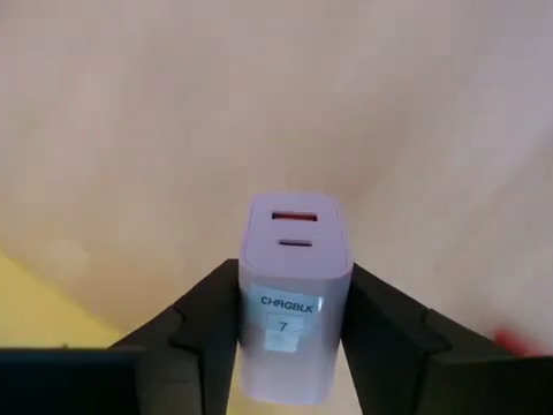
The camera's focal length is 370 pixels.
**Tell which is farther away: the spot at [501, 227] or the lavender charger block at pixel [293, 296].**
spot at [501, 227]

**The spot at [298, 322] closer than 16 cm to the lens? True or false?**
True

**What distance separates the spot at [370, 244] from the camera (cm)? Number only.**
18.0

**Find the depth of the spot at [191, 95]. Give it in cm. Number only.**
16.6

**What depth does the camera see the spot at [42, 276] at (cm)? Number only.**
18.4

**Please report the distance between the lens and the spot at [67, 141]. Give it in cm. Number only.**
17.0

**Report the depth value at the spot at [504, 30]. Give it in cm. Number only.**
16.1

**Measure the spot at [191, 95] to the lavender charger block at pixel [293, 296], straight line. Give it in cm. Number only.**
11.6

